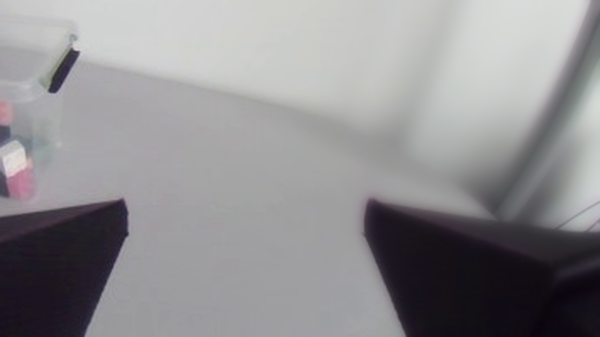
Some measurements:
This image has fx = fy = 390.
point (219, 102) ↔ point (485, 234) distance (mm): 679
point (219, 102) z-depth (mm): 702
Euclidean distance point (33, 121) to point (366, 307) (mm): 419
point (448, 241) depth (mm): 71
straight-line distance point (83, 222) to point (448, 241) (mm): 75
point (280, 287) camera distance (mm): 425
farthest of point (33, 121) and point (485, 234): point (33, 121)
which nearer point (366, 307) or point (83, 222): point (83, 222)
